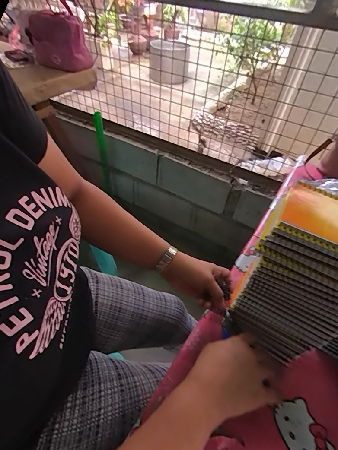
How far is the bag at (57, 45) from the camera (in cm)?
103.3
